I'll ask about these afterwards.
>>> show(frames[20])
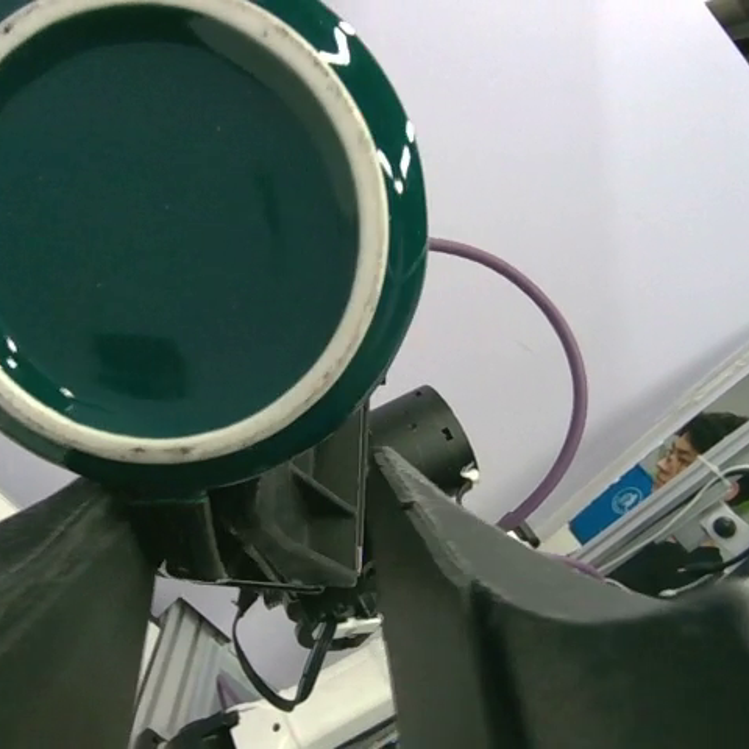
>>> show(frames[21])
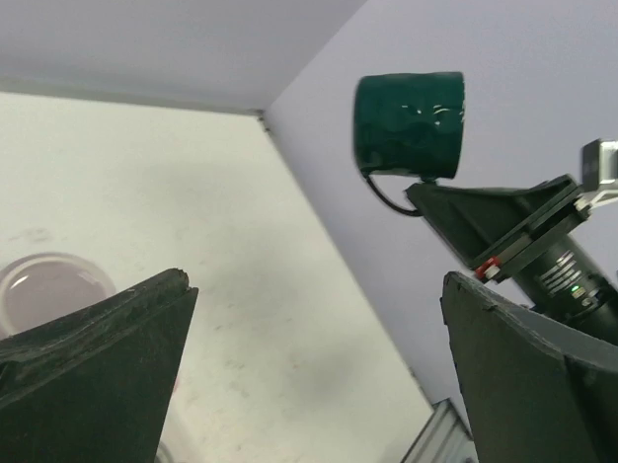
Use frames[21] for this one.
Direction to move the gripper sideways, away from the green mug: left.
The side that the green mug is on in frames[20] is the left.
